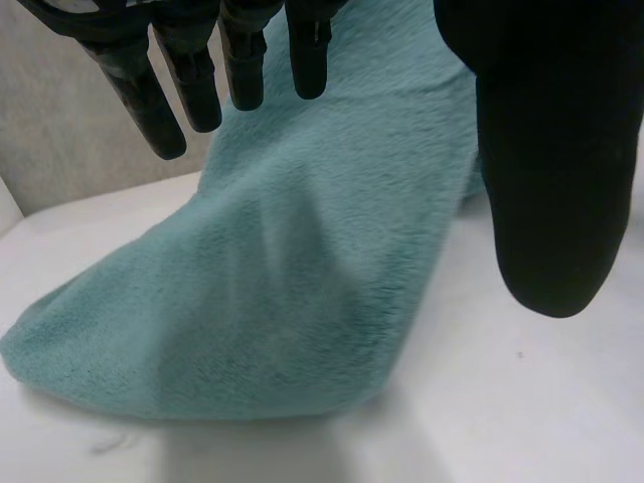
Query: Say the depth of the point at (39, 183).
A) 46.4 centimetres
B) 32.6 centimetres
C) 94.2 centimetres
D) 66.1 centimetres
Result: D
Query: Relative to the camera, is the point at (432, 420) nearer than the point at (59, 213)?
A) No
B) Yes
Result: B
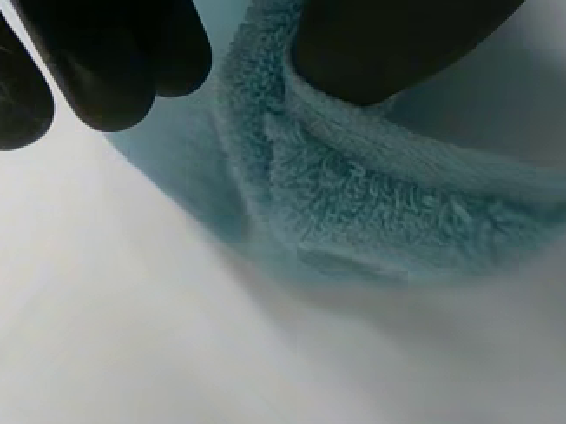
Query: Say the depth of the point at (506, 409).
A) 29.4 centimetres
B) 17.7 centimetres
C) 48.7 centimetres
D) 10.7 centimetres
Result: B
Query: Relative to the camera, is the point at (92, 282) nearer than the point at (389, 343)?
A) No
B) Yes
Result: A
